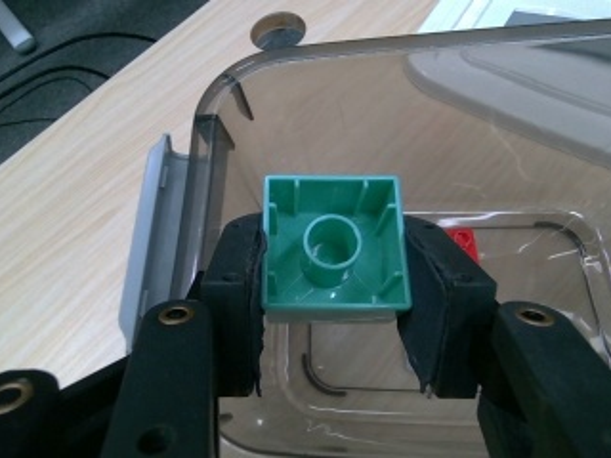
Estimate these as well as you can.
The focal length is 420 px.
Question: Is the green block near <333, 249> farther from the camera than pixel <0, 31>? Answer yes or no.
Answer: No

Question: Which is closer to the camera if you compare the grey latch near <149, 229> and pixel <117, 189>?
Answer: The grey latch near <149, 229>

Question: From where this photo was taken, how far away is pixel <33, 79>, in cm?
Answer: 126.2 cm

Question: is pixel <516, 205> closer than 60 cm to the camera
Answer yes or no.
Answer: Yes

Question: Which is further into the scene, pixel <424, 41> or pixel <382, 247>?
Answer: Pixel <424, 41>

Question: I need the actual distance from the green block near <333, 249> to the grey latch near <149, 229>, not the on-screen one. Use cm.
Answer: 7.6 cm

